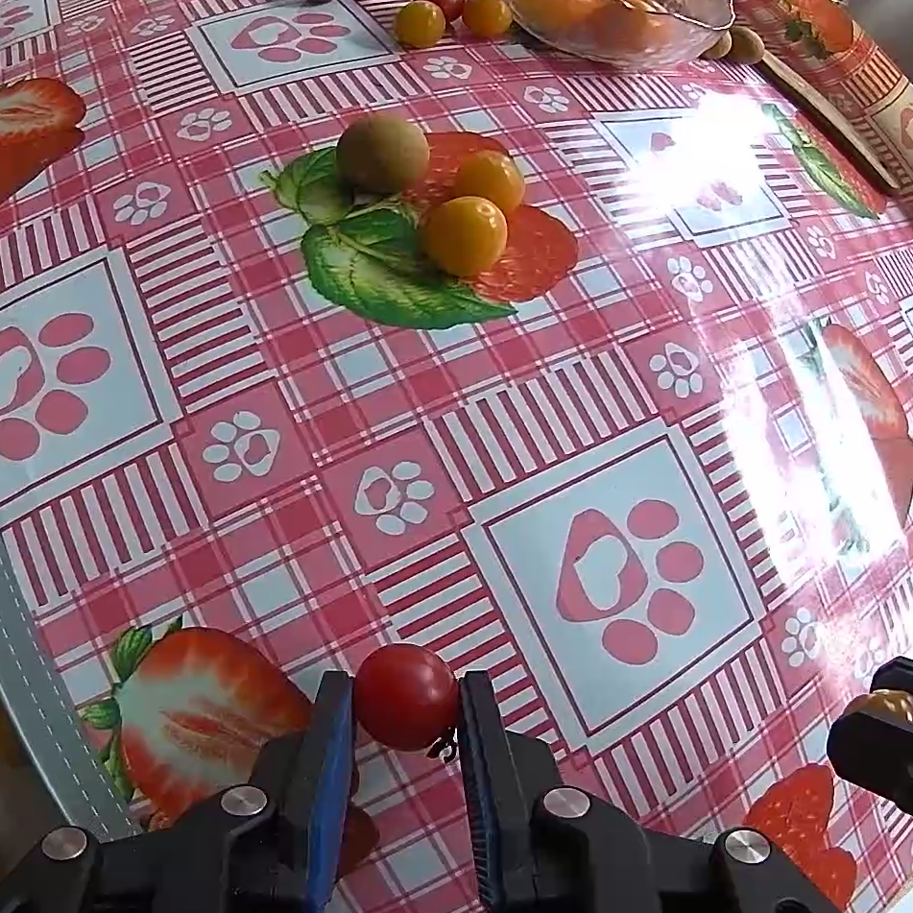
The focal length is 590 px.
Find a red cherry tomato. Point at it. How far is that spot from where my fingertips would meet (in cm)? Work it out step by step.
Where the fingertips would meet: pixel (406, 691), depth ≈ 13.1 cm
Red cherry tomato: pixel (403, 688), depth ≈ 11.3 cm
Forward = object depth − fingertip depth = 11.3 − 13.1 = -1.8 cm
Right of the fingertips ≈ 0.0 cm
Down from the fingertips ≈ -0.5 cm
Straight-line distance = √(forward² + right² + down²) = √((-1.8)² + 0.0² + (-0.5)²) = 1.9 cm
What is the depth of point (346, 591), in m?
0.142
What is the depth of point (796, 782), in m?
0.150
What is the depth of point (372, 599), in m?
0.143
